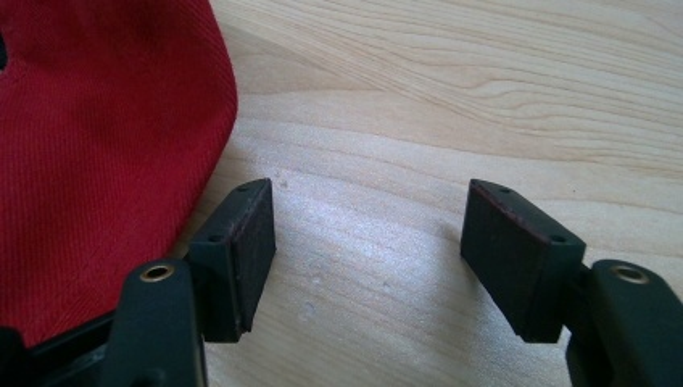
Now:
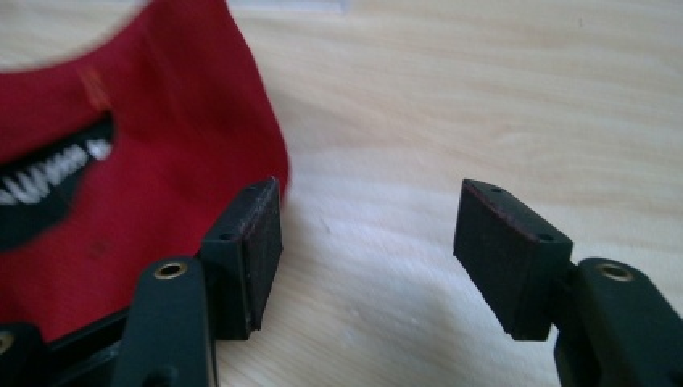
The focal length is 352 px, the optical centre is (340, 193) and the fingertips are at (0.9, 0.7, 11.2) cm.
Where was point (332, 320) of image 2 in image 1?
[287, 289]
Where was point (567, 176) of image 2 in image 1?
[554, 130]
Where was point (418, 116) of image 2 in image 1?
[392, 61]
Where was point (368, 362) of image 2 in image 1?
[330, 337]
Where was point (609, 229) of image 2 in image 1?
[598, 187]
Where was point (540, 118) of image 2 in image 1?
[525, 67]
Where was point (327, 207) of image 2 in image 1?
[284, 157]
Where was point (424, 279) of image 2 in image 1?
[399, 242]
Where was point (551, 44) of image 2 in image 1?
out of view
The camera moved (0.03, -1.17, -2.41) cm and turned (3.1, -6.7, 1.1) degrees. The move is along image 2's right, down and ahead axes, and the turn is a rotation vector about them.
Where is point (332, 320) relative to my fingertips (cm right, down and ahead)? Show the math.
Match in image 1: (287, 289)
Lens distortion: small
Without the rotation = (287, 289) rotated by (-3.1, 6.7, -1.1) degrees = (330, 309)
Disparity in y = 309 - 320 = -11 px
Pixels from centre = 309 - 193 = 116 px
Depth = (focal length * move down - pixels from centre * move ahead) / disparity = (352 * (-1.17) - 116 * (-2.41)) / (-11) = (-411.84 - (-279.56)) / (-11) = -132.28 / (-11) = 12.0 cm
Right of the camera = (x - centre x) * depth / focal length = (332 - 340) * 12.0 / 352 = -0.3 cm
Down from the camera = (y - centre y) * depth / focal length = (320 - 193) * 12.0 / 352 = 4.3 cm
Offset = (right, down, depth) - fingertips = (-0.3, 4.3, 12.0) - (0.9, 0.7, 11.2) = (-1.2, 3.6, 0.8) cm
Would the fingertips close on that exact spot? no
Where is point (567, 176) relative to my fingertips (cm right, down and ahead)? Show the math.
Match in image 1: (554, 130)
Lens distortion: small
Without the rotation = (554, 130) rotated by (-3.1, 6.7, -1.1) degrees = (611, 140)
Disparity in x = 611 - 567 = 44 px
Pixels from centre = 611 - 340 = 271 px
Depth = (focal length * move right - pixels from centre * move ahead) / disparity = (352 * 0.03 - 271 * (-2.41)) / 44 = (10.56 - (-653.11)) / 44 = 663.67 / 44 = 15.1 cm
Right of the camera = (x - centre x) * depth / focal length = (567 - 340) * 15.1 / 352 = 9.7 cm
Down from the camera = (y - centre y) * depth / focal length = (176 - 193) * 15.1 / 352 = -0.7 cm
Offset = (right, down, depth) - fingertips = (9.7, -0.7, 15.1) - (0.9, 0.7, 11.2) = (8.8, -1.4, 3.9) cm
Would the fingertips close on that exact spot? no
